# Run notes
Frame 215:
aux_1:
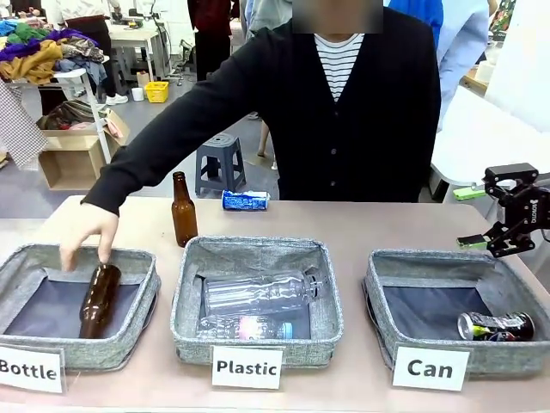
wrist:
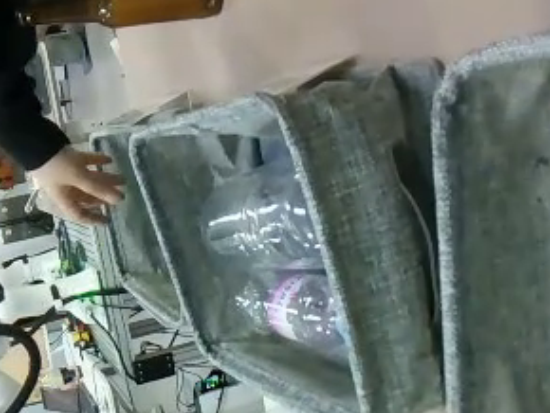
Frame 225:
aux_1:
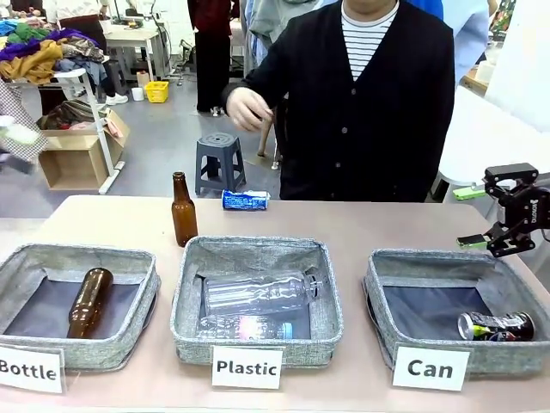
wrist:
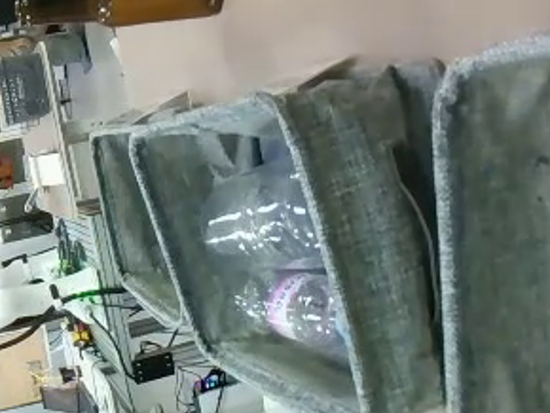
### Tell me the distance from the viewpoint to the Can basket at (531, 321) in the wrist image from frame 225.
12.6 inches

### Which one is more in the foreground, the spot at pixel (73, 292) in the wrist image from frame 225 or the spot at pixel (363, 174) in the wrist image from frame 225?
the spot at pixel (363, 174) in the wrist image from frame 225

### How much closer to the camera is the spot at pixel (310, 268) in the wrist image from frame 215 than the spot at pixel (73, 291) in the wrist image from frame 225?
67.2 inches

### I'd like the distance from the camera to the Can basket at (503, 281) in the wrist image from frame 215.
12.2 inches

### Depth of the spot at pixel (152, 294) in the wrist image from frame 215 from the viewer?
33.3 inches

